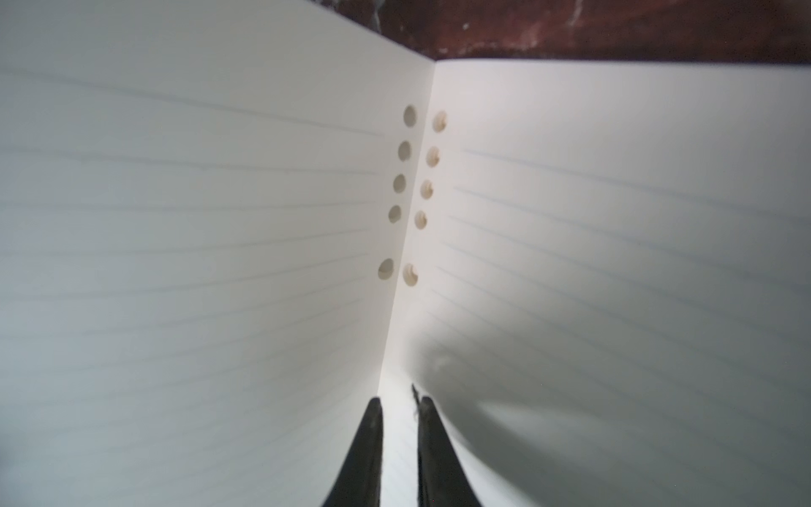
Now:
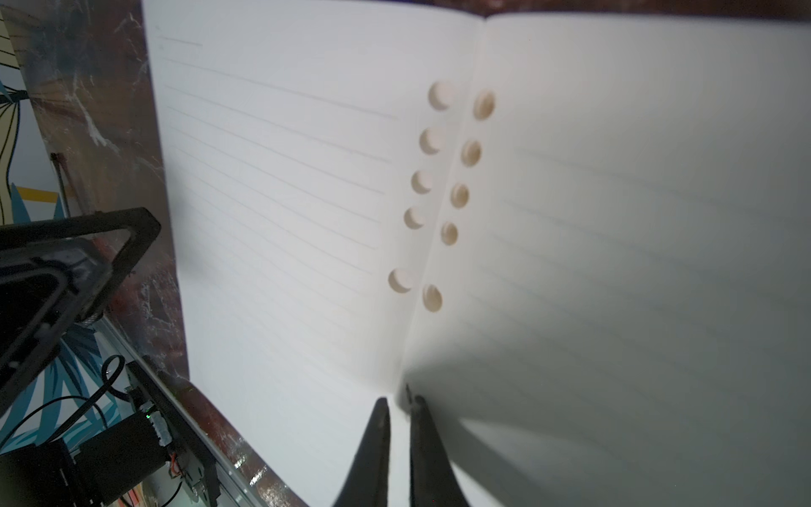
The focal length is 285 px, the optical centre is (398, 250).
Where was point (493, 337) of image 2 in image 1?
[451, 301]
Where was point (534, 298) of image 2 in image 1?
[476, 264]
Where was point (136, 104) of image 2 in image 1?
hidden
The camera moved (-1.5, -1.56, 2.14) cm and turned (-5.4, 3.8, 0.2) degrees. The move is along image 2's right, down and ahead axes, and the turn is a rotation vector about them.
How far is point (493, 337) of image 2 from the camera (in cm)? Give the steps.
In image 1: (451, 301)
Lens distortion: small
Without the rotation = (451, 301) rotated by (5.4, -3.8, -0.2) degrees = (431, 273)
Shift in y = 273 - 337 = -64 px
Pixels from centre = 273 - 250 = 23 px
Depth = (focal length * move down - pixels from centre * move ahead) / shift = (285 * (-1.56) - 23 * 2.14) / (-64) = (-444.6 - 49.22) / (-64) = -493.82 / (-64) = 7.7 cm
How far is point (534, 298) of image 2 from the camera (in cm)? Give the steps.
In image 1: (476, 264)
Lens distortion: small
Without the rotation = (476, 264) rotated by (5.4, -3.8, -0.2) degrees = (456, 237)
Shift in x = 456 - 534 = -78 px
Pixels from centre = 456 - 398 = 58 px
Depth = (focal length * move right - pixels from centre * move ahead) / shift = (285 * (-1.5) - 58 * 2.14) / (-78) = (-427.5 - 124.12) / (-78) = -551.62 / (-78) = 7.1 cm
